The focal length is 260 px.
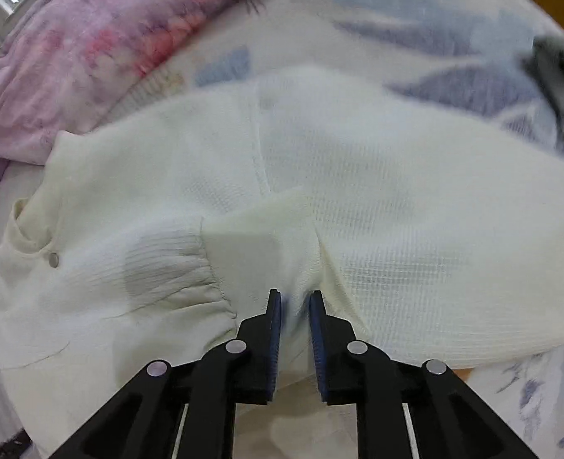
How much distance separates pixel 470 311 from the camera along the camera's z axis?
0.113 meters

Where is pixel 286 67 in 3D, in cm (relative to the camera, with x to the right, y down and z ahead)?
(0.3, -15.4, 21.0)

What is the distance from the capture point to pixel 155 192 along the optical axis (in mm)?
186

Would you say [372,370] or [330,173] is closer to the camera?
[372,370]

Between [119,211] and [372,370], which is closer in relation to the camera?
[372,370]

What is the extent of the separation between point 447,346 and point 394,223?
0.254 ft

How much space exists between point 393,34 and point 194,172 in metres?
0.263

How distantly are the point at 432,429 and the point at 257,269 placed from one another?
0.108 metres

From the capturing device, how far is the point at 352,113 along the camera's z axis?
17.0 centimetres

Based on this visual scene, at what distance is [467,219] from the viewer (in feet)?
0.428

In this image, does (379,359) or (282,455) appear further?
(282,455)

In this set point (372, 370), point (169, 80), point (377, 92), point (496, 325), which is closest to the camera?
point (372, 370)

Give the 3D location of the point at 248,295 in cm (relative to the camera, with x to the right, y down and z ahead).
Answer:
(-1.8, 3.4, 13.2)

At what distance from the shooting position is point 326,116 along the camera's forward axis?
0.560ft

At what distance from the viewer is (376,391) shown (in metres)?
0.058

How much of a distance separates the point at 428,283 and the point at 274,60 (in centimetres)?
23.4

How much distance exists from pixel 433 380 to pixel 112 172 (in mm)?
259

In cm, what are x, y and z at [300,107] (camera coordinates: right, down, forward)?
(1.3, -9.1, 17.5)

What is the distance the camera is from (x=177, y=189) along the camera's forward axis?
0.596 feet

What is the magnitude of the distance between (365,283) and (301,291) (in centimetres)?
3.3

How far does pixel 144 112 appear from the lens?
0.203m

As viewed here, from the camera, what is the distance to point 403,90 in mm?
191

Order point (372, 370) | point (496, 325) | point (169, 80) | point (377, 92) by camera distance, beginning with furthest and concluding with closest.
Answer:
point (169, 80)
point (377, 92)
point (496, 325)
point (372, 370)
